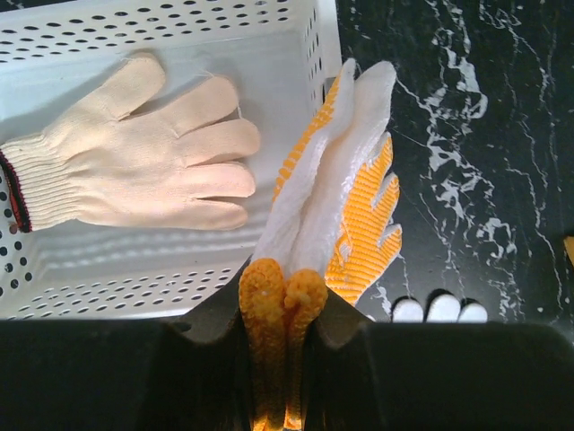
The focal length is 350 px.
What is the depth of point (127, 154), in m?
0.293
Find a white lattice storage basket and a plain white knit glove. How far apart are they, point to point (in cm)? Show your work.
White lattice storage basket: at (70, 269), depth ≈ 33.0 cm
Plain white knit glove: at (108, 166), depth ≈ 29.3 cm
Difference across the image ≈ 10.7 cm
Depth difference = 33.0 − 29.3 = 3.7 cm
Distance = √(difference across the image² + depth difference²) = √(10.7² + 3.7²) = 11.3 cm
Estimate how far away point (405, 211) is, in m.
0.321
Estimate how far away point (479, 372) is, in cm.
3.1
